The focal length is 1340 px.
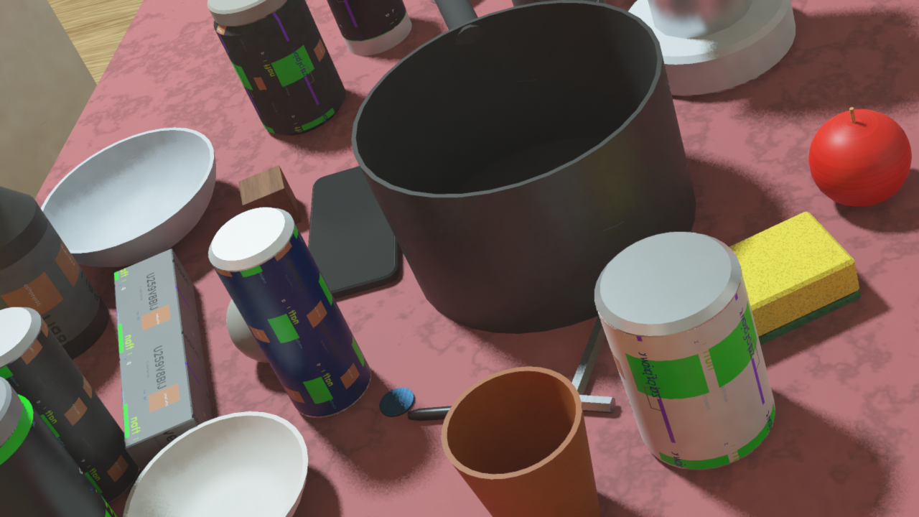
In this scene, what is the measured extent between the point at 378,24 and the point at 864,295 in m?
0.53

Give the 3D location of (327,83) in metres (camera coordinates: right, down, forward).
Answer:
(-0.107, -0.141, 1.075)

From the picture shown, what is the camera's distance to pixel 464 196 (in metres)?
0.76

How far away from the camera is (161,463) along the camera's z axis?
804 millimetres

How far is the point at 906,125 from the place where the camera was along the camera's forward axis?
862 mm

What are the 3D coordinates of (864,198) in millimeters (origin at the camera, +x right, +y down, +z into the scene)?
(240, -36, 794)

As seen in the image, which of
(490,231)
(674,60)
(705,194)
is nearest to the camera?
(490,231)

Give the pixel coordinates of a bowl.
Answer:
(133,197)

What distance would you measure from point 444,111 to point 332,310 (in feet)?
0.65

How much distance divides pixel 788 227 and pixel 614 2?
1.213 ft

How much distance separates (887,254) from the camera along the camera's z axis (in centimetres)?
78.1

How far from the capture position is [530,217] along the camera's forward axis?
30.07 inches

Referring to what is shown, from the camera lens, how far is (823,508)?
66.6cm

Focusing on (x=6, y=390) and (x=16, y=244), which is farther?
(x=16, y=244)

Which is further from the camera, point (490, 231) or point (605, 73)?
point (605, 73)

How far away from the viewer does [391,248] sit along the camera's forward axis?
92.3 cm

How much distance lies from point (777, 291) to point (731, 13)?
10.87 inches

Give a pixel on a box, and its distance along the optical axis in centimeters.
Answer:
[159, 355], 87.0 centimeters

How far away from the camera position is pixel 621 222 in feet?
2.58
